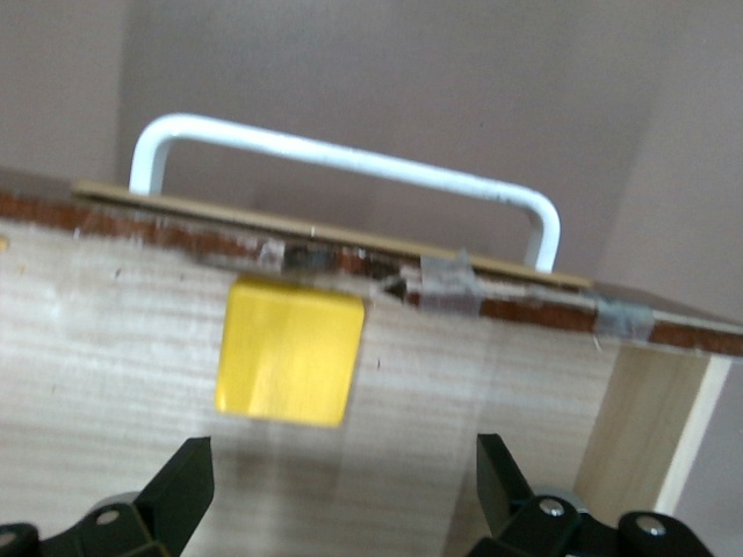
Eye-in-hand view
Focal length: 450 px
<question>Which way must you shift to be aligned with the white U-shaped bar handle: left or right?
(A) right
(B) left</question>
<answer>B</answer>
<question>Along the approach direction, how far is the white U-shaped bar handle past the fingertips?</question>
<answer>0.008m</answer>
